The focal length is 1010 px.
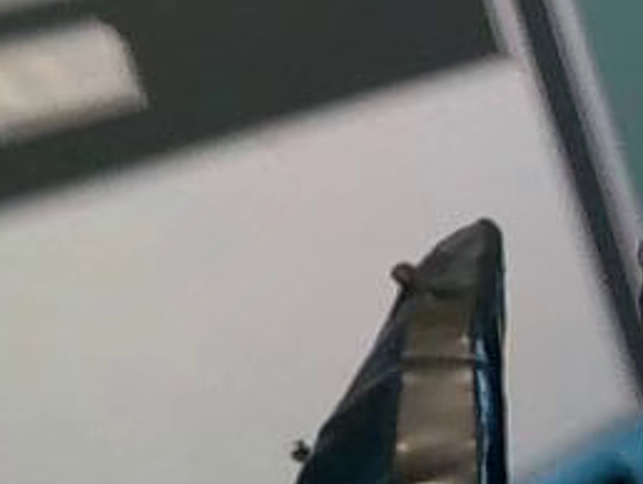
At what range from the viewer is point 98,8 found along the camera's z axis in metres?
1.05

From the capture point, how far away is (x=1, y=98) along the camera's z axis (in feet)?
3.35

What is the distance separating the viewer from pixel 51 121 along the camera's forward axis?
1.03 m

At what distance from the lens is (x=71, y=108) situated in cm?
104.0

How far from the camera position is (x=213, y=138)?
1.07 m
